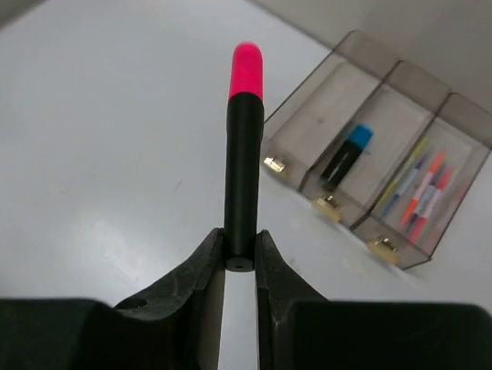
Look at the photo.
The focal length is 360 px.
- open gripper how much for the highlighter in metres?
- 0.014 metres
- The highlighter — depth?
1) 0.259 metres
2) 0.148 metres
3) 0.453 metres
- 2
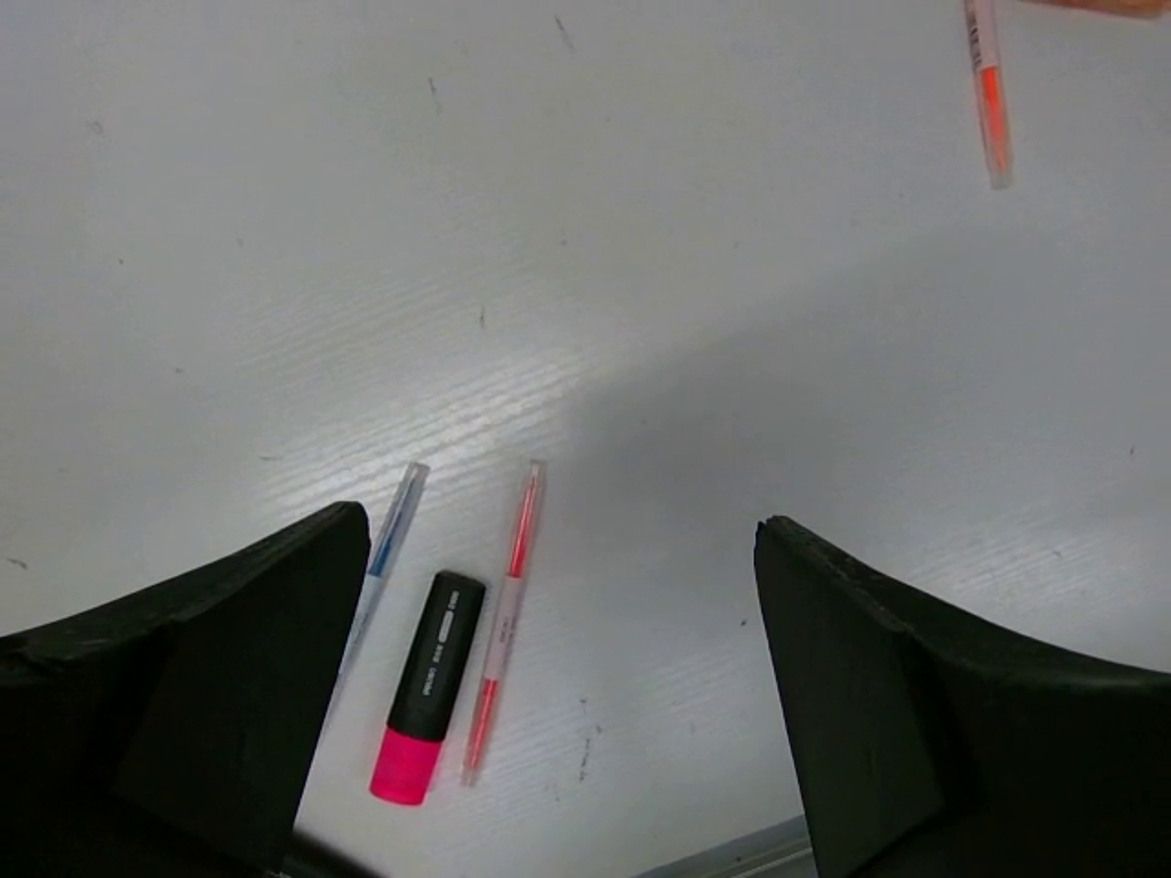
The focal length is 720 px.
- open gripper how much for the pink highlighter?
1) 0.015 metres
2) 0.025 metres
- 2
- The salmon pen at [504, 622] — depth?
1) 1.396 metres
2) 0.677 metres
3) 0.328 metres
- 3
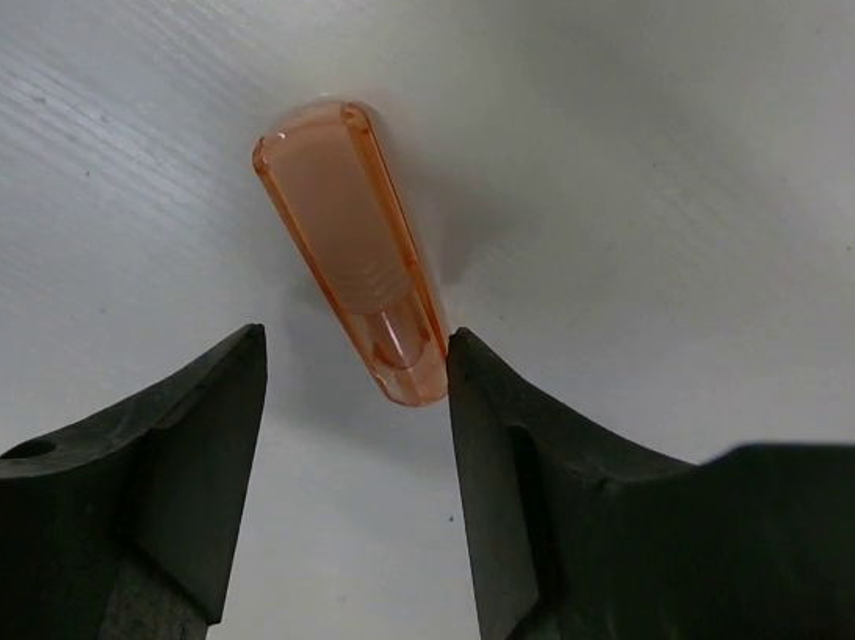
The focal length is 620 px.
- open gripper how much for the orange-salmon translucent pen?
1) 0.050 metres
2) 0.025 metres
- 2
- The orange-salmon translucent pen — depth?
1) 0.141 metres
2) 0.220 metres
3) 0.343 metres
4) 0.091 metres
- 1
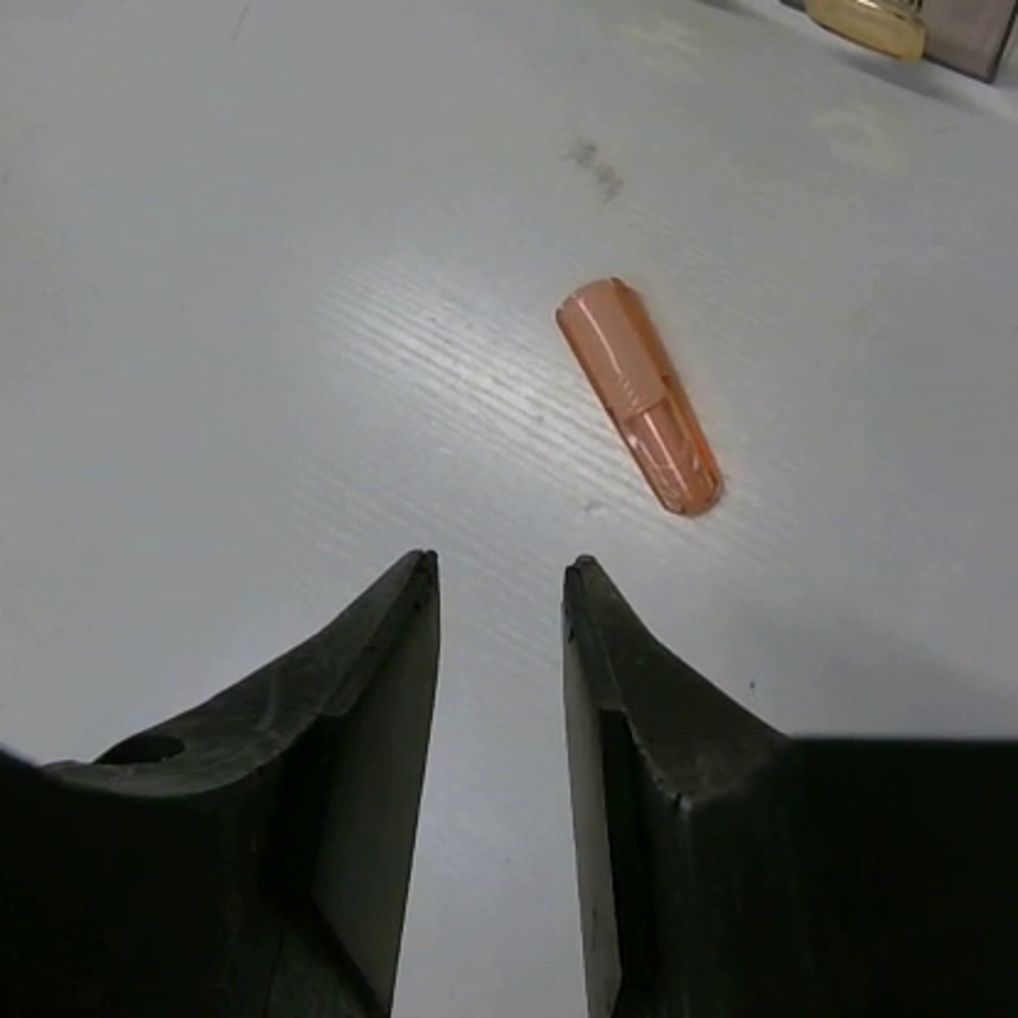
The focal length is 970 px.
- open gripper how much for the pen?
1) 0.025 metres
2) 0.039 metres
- 1
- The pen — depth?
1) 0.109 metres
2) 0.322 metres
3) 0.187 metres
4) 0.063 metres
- 2
